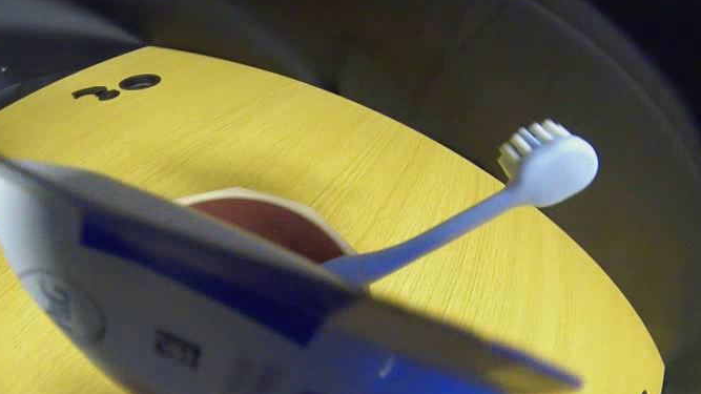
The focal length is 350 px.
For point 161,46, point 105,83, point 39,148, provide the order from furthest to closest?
point 161,46
point 105,83
point 39,148

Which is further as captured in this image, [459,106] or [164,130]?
[459,106]

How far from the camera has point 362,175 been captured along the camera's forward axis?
31.0 cm

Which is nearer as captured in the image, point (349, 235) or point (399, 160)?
point (349, 235)

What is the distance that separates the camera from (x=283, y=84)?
41.6 centimetres

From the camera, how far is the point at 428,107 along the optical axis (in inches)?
14.80

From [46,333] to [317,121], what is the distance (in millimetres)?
333

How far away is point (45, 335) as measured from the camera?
0.386ft

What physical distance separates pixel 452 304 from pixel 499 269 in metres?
0.08

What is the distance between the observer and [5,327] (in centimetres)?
10.7

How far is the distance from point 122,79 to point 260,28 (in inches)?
7.80

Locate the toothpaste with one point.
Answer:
(202, 317)

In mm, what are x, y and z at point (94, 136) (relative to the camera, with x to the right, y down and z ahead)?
(-239, -86, 260)

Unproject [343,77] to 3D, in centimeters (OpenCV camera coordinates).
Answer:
(0.4, -16.8, 40.0)

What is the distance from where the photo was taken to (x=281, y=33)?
370mm

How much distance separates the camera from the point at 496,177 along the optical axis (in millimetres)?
397

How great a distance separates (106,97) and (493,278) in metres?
0.47

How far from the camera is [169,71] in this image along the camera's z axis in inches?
15.40
